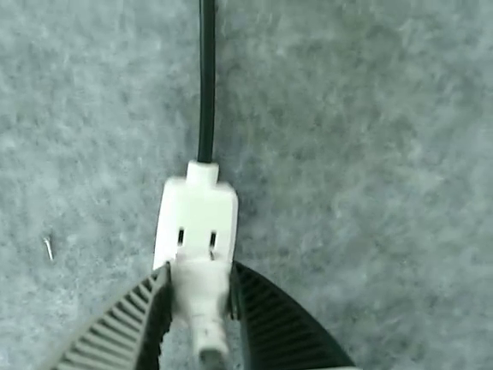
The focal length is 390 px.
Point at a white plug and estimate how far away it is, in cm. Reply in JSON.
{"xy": [198, 207], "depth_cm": 14.1}
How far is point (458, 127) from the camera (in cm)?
15.6
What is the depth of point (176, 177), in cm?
15.5
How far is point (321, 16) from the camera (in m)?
0.141
